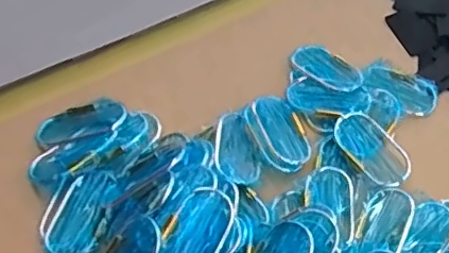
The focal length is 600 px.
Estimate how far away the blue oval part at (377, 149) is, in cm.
39.8
